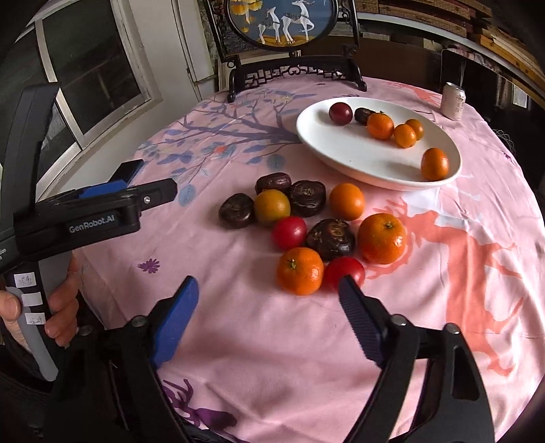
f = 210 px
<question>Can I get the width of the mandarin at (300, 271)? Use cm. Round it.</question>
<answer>Close to 4 centimeters.</answer>
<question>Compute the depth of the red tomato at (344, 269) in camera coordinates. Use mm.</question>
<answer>147 millimeters.</answer>
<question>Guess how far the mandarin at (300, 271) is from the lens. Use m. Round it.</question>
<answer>About 0.15 meters.</answer>
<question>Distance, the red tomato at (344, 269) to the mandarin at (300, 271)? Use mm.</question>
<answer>Approximately 34 millimeters.</answer>
